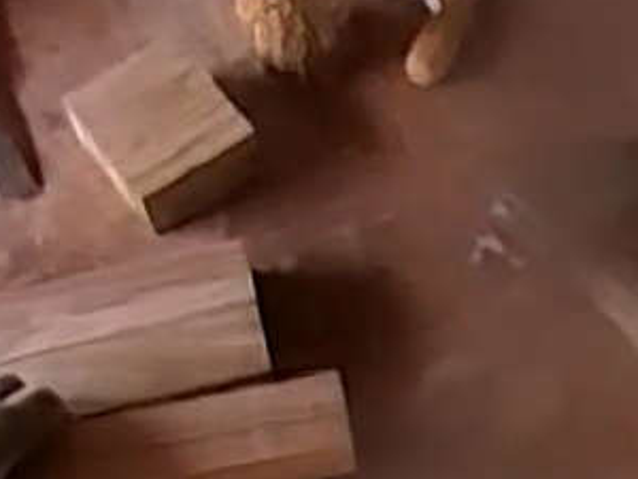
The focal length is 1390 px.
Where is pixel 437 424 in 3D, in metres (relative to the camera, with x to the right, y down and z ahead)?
(0.068, 0.107, 0.802)

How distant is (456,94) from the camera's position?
3.002 ft

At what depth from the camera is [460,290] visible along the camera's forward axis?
0.84 meters

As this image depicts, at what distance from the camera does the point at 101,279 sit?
0.83 metres

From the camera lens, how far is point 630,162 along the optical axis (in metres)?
0.86

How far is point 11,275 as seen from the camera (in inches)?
34.02

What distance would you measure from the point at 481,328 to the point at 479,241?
0.184ft

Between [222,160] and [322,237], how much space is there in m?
0.08

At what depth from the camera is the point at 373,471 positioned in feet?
2.59

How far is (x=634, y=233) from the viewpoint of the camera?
0.84 meters

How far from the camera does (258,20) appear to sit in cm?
86.5

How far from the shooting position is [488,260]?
0.84 metres

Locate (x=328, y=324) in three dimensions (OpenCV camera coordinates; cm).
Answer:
(0.6, 5.1, 84.5)

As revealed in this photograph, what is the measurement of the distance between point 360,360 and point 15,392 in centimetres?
20.5

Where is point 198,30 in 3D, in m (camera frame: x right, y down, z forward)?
(-0.080, -0.140, 0.963)

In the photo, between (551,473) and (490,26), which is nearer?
(551,473)

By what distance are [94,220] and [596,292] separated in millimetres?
314

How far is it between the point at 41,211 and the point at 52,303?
0.09 meters

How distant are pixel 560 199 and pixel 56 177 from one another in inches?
12.50
